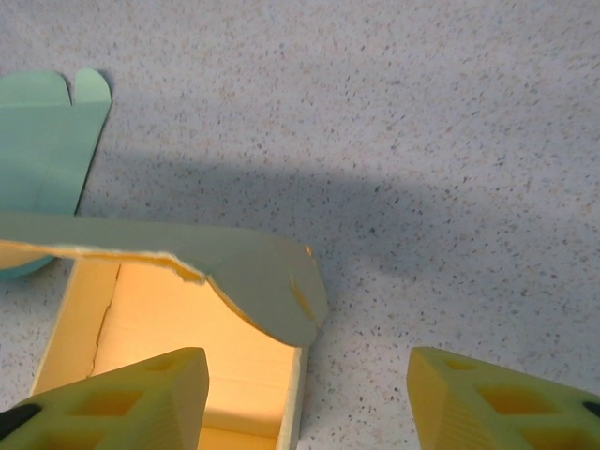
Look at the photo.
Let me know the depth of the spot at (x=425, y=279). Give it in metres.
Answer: 0.234 m
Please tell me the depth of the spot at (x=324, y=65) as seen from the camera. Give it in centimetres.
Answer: 31.0 cm
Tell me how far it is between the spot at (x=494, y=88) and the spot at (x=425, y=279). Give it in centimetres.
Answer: 16.2 cm
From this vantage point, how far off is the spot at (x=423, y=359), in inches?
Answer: 3.2 in
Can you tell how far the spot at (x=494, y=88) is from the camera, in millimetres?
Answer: 278 mm
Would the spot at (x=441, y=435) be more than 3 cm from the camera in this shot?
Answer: yep
